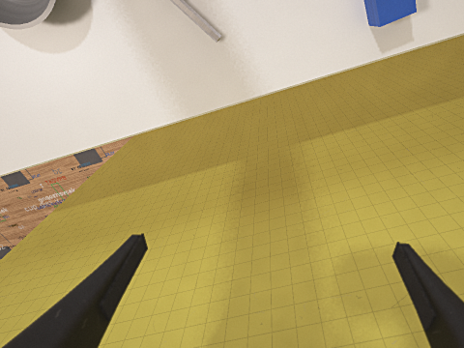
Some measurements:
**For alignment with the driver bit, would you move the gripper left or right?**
left

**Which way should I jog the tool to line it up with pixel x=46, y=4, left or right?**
left

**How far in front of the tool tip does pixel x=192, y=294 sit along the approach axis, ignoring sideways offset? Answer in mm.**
approximately 53 millimeters

